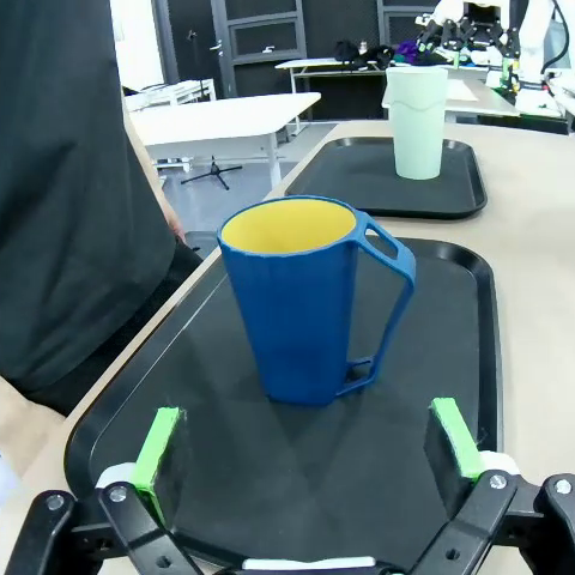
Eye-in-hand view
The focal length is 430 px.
[request] Splitting the image down the middle and listing items per half, on which half's list, right or left, does the handle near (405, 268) not appear?
[reply] Left
[request] Which way should the handle slide to get closer to the centre of the photo, right or left?
[reply] Left
